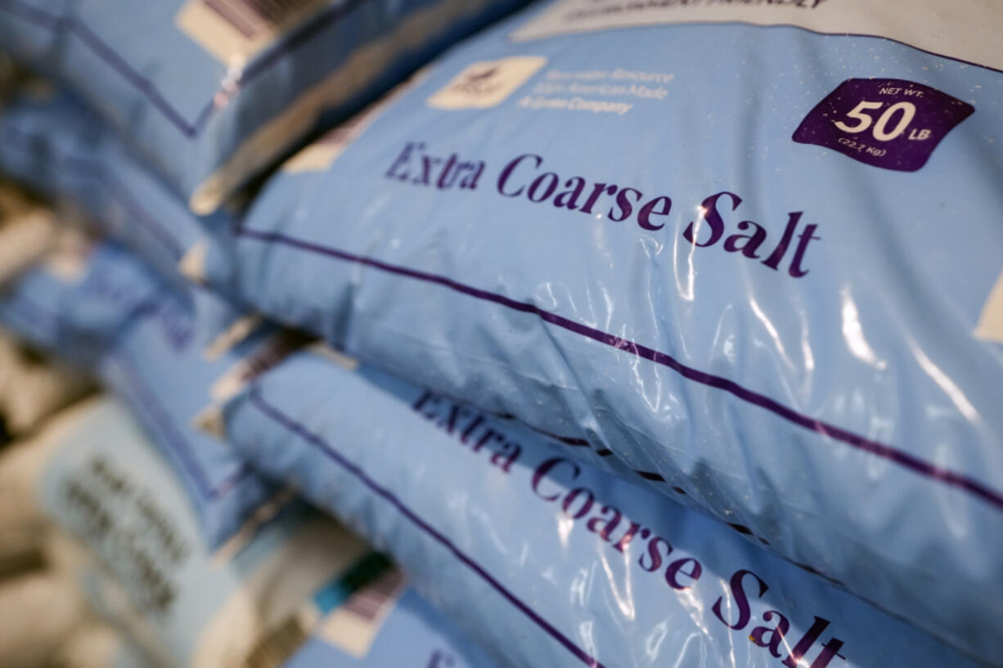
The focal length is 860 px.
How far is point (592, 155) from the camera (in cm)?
45.0
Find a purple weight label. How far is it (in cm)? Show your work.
Position in the image: (883, 122)
Opposite edges: (798, 125), (973, 111)
Apparent size = √((973 − 798)² + (125 − 111)²) = 176 px
Actual size ≈ 8.0 cm
Distance from the camera = focal length × actual size / apparent size = 860 × 8.0 / 176 = 39.1 cm
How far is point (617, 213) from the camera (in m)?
0.426
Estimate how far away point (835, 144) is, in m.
0.396
